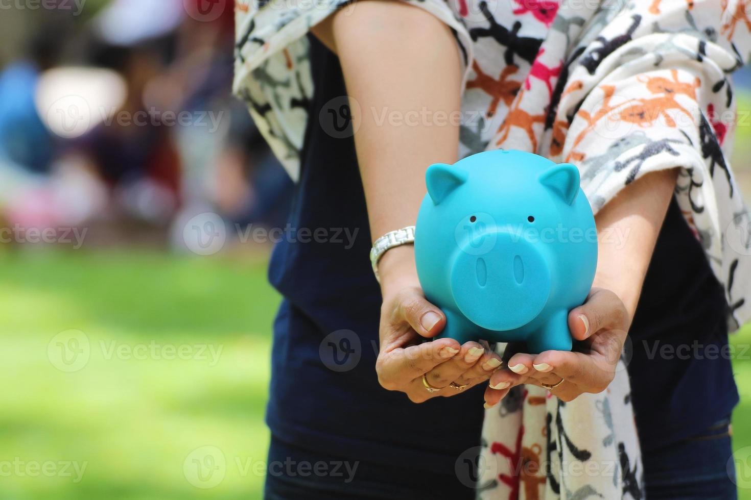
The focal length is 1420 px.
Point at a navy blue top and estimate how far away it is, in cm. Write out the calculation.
Pixel: (349, 326)
Edges: (274, 285), (732, 382)
Size in the image = √((732 − 274)² + (382 − 285)²) = 468 px
Real size ≈ 36.4 cm
Depth = focal length × real size ÷ size in the image = 1420 × 36.4 ÷ 468 = 110.4 cm
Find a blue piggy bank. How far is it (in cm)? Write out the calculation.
Pixel: (506, 247)
Edges: (482, 153), (532, 352)
Size in the image = √((532 − 482)² + (352 − 153)²) = 205 px
Real size ≈ 12.7 cm
Depth = focal length × real size ÷ size in the image = 1420 × 12.7 ÷ 205 = 88.0 cm
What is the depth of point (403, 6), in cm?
100.5
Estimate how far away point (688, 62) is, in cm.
99.6
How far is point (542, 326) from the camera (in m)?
0.89
